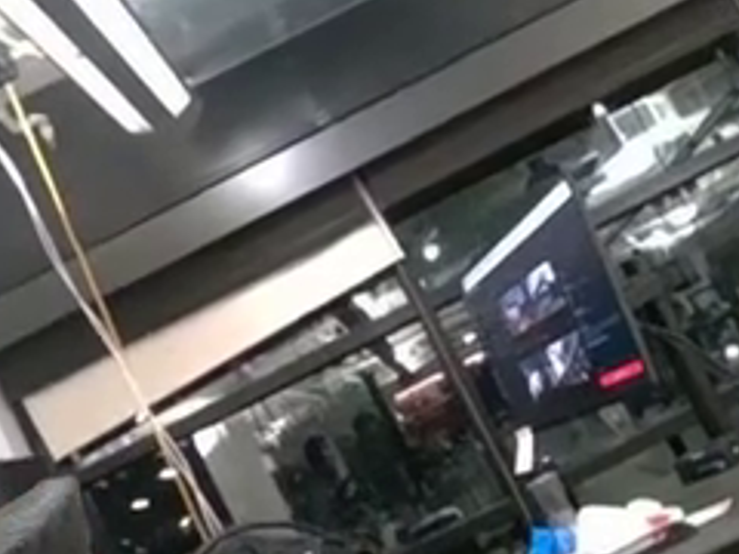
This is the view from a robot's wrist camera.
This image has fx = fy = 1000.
* **depth of the spot at pixel (217, 297):** 3.61m.
* **the spot at pixel (346, 337) → the spot at pixel (466, 158) length:** 0.77m.
* **the spot at pixel (346, 337) range from camera:** 3.64m.
* **straight-line distance the spot at pixel (93, 167) to the spot at pixel (217, 297):** 0.65m.
* **line length the spot at pixel (324, 275) to the spot at pixel (106, 364):** 0.88m.
* **the spot at pixel (549, 380) observed depth:** 1.64m.
